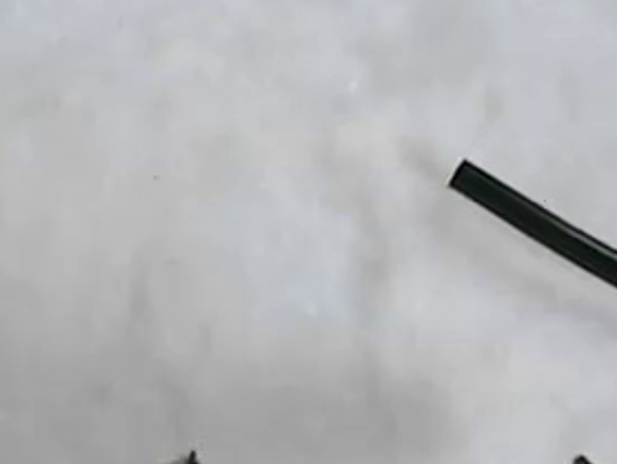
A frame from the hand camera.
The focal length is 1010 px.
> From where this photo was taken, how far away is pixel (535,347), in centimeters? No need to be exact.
It's roughly 13 cm from the lens.
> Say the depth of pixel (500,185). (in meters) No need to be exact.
Looks like 0.13 m.
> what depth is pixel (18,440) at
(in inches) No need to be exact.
Estimated at 5 in.
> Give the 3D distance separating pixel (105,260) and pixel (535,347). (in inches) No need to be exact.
I'd say 2 in.
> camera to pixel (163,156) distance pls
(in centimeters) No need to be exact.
I'd estimate 13 cm.
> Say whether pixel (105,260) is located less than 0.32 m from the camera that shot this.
yes
